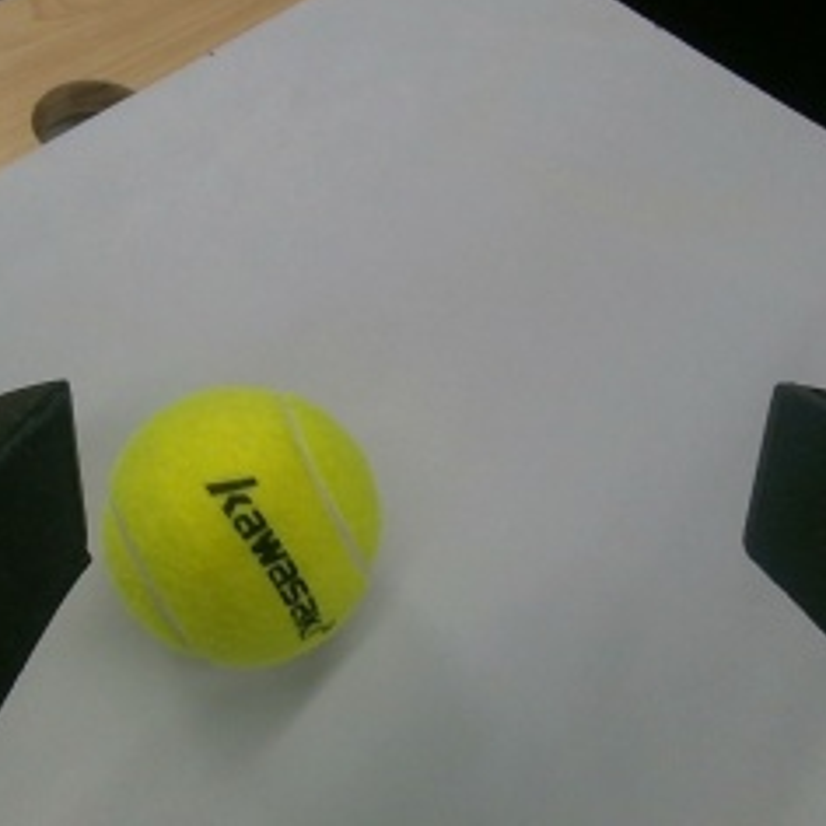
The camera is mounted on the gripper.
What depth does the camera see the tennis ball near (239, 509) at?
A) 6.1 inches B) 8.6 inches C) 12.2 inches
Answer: A)
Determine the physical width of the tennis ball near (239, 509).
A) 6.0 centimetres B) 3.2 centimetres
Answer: A)
